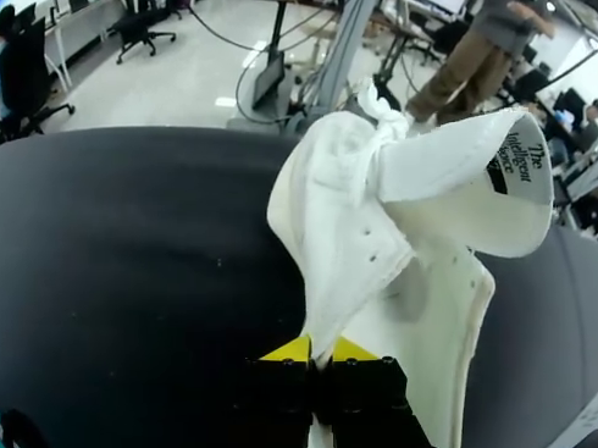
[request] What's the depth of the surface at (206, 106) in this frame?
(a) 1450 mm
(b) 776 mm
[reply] a
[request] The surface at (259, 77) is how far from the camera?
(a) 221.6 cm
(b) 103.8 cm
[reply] b
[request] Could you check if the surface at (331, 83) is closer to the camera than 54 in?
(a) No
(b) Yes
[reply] b
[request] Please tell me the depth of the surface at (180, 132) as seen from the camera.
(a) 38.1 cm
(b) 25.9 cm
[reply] b
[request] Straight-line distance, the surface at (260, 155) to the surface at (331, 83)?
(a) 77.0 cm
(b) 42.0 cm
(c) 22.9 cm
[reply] a
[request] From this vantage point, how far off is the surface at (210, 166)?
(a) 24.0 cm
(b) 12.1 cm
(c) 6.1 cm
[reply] a
